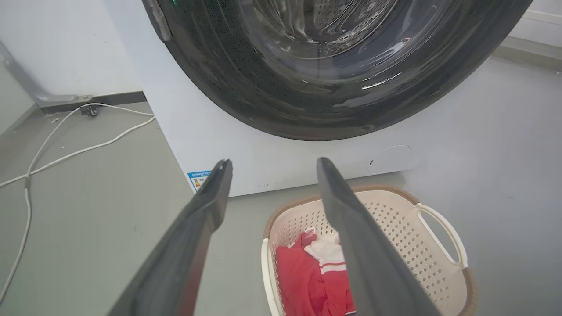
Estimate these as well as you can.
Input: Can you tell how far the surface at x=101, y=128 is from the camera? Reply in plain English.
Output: Around 835 millimetres.
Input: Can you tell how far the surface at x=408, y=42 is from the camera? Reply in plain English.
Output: Around 334 millimetres.
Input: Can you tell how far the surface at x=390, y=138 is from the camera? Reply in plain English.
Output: Around 496 millimetres.
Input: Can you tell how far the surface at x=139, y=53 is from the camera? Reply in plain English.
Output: Around 281 millimetres.
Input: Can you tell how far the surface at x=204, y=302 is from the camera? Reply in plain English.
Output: Around 419 millimetres.
